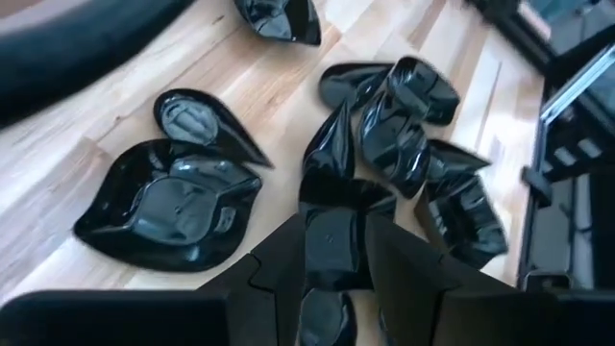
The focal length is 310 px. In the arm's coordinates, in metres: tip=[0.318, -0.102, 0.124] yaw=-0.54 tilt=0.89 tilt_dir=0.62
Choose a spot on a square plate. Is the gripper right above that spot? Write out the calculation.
Square plate: at (332, 239)
Where the gripper would land: (242, 276)
Gap right in the image: about 0.070 m
Gap up in the image: about 0.033 m
Image right, in the arm's axes = (cos(yaw), sin(yaw)) = (cos(-0.54), sin(-0.54)) = (0.858, -0.514)
Image up, in the arm's axes = (-sin(yaw), cos(yaw)) = (0.514, 0.858)
Move = gap right * image right + gap up * image up = 0.070 * (0.858, -0.514) + 0.033 * (0.514, 0.858) = (0.077, -0.008) m
New position = tip + move = (0.318, -0.102) + (0.077, -0.008) = (0.395, -0.110) m
Distance to move = sqrt(0.077^2 + (-0.008)^2) = 0.077 m
Lined up (within 0.02 m)? 0.077 >= 0.02, so no
